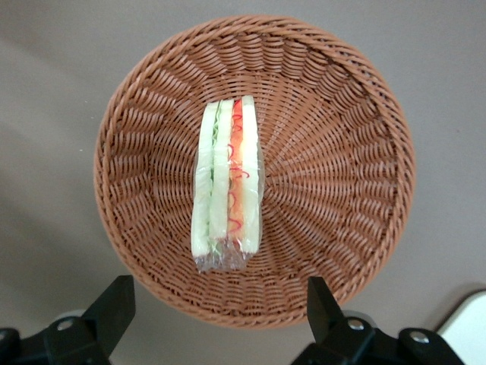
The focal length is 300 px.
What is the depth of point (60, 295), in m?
0.364
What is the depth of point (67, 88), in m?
0.310
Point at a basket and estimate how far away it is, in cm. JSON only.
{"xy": [333, 182], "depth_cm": 30.3}
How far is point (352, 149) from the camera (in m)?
0.299
